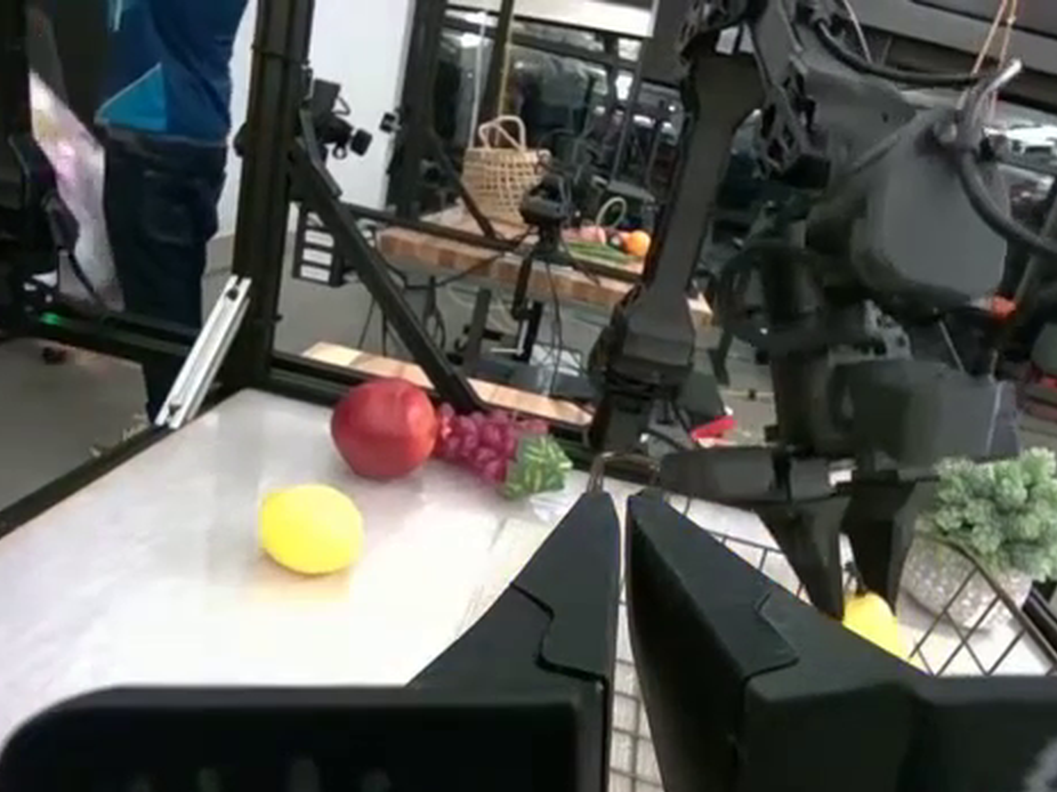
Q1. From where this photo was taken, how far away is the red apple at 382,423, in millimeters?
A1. Roughly 560 mm.

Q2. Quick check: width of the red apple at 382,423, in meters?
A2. 0.080 m or so.

